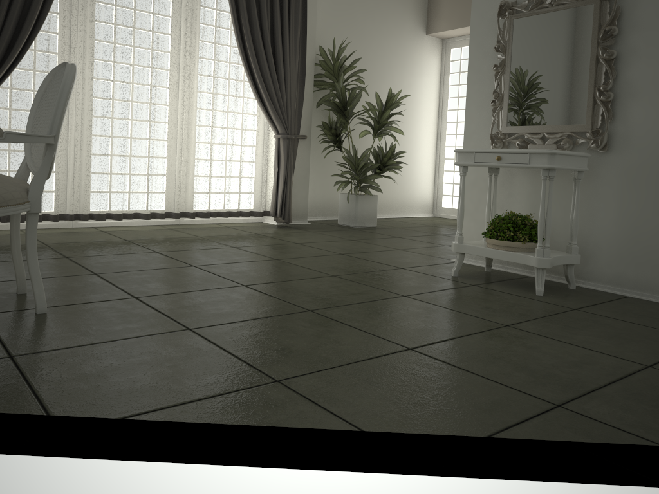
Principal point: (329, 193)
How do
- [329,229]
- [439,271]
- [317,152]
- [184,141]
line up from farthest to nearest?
1. [317,152]
2. [329,229]
3. [184,141]
4. [439,271]

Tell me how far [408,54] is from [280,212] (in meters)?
3.18

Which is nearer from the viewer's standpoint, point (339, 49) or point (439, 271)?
point (439, 271)

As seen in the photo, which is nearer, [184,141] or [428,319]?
[428,319]

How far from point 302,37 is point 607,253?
3.77 meters

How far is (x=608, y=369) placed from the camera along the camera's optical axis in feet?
6.48

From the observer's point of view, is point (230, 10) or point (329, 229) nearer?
point (230, 10)

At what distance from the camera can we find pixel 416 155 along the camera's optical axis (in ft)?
25.6

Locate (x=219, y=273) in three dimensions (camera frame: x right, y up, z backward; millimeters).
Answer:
(-644, -469, -3316)

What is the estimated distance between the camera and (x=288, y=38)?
569 cm

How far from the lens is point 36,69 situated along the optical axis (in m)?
4.50

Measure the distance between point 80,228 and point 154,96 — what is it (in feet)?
4.40

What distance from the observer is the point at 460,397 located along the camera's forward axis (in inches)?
65.8

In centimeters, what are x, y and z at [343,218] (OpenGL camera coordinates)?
(15, -28, -631)

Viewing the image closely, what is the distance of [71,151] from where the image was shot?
471cm

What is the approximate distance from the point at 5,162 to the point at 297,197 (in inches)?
112

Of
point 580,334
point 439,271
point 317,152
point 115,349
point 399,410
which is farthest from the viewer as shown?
point 317,152

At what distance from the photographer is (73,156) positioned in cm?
468

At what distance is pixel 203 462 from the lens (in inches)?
56.3

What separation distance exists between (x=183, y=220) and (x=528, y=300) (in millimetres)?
3667

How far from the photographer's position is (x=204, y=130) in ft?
17.7

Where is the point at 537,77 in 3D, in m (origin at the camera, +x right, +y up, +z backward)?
(1.33, 0.74, -3.64)

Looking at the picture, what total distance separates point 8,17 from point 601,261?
4.37m
